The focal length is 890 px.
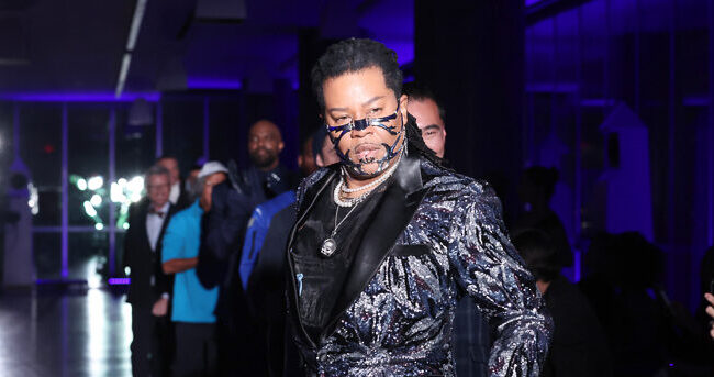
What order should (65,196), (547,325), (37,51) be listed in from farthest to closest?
(65,196) → (37,51) → (547,325)

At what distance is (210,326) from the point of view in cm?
473

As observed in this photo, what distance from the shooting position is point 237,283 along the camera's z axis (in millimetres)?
4258

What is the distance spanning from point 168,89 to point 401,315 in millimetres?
7995

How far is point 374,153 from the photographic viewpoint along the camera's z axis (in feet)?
5.31

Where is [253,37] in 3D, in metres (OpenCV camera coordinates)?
(-1.43, -2.08, 12.35)

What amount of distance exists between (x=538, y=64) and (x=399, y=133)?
10.4m

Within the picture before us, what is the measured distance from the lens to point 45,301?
41.7 ft

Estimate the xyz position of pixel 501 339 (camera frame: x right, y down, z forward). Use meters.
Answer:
(0.24, 0.25, 1.48)

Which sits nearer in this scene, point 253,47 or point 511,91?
point 511,91

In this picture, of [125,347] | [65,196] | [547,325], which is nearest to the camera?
[547,325]

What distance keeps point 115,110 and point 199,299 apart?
1331cm

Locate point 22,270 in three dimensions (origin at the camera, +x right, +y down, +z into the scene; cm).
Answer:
(-523, 129, 1398)

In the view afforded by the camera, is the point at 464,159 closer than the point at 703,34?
Yes

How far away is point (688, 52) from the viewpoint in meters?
6.59

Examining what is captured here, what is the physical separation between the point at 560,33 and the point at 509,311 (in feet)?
26.1

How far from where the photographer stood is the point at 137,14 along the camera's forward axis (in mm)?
9898

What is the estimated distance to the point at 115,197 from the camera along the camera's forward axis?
45.2 ft

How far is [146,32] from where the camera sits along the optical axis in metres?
11.1

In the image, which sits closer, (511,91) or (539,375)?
(539,375)

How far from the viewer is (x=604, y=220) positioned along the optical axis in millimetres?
7688

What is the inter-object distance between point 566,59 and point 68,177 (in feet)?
32.7

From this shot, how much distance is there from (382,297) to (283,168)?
2954mm
